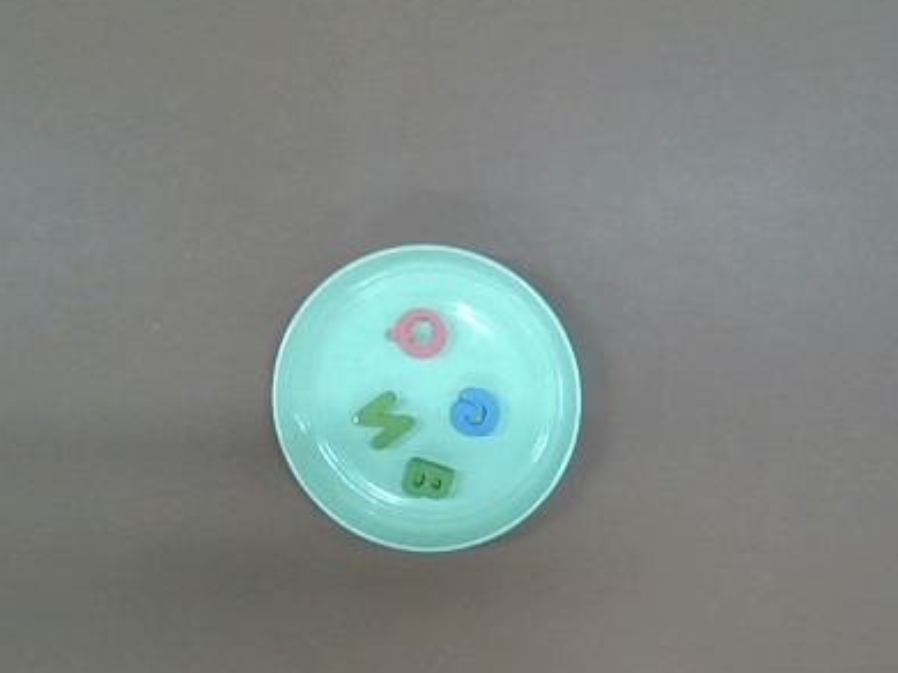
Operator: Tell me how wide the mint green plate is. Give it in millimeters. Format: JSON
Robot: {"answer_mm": 196}
